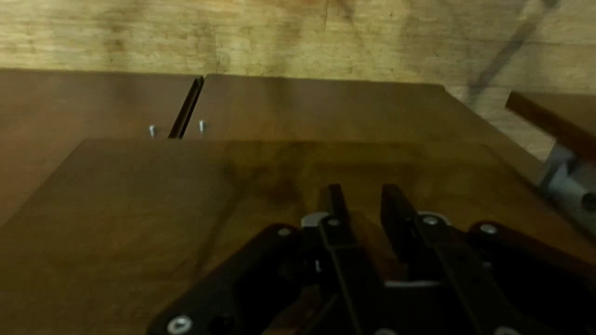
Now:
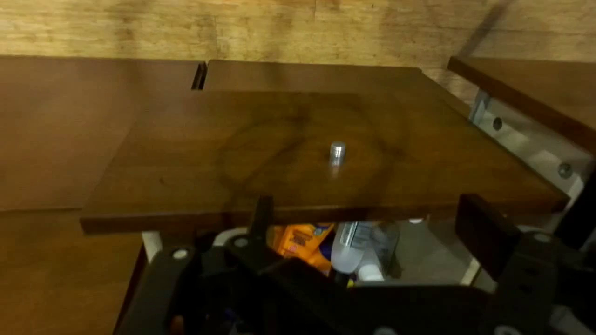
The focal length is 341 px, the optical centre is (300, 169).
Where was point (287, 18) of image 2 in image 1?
[294, 28]
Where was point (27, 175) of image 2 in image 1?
out of view
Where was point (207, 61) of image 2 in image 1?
[205, 75]
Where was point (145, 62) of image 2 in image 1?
[136, 75]
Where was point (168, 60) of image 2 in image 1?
[162, 74]
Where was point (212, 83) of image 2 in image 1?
[206, 102]
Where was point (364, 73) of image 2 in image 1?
[381, 90]
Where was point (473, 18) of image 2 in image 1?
[505, 29]
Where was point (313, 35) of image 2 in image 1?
[324, 47]
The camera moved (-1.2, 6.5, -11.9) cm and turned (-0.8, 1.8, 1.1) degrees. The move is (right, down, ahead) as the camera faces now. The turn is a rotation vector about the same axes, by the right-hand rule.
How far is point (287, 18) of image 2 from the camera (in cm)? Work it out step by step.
Same point in image 1: (294, 28)
Lens distortion: small
Corrected for the turn = (294, 28) rotated by (0.8, -1.8, -1.1) degrees = (280, 22)
Disparity in x = 280 − 287 = -7 px, too small to triangulate
Estimated depth ≈ 105.6 cm
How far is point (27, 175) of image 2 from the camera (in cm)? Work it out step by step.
Same point in image 1: out of view, so can't triangulate
Estimated depth ≈ 52.1 cm
